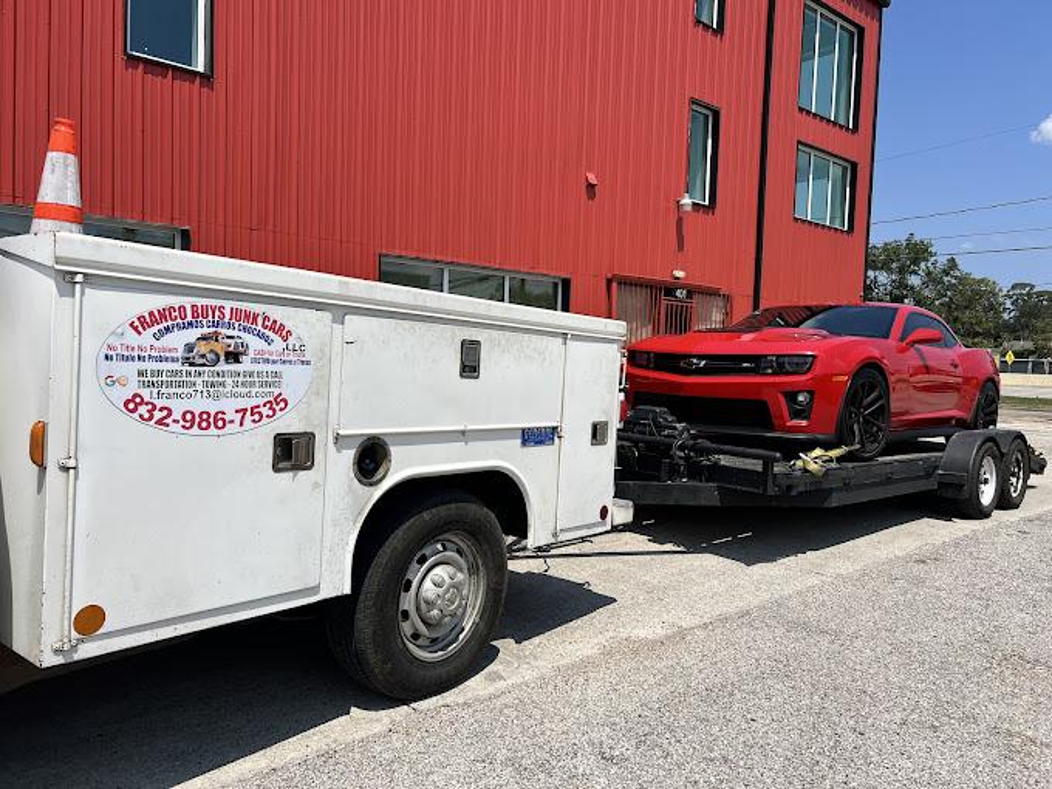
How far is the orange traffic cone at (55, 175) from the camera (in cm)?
277.4
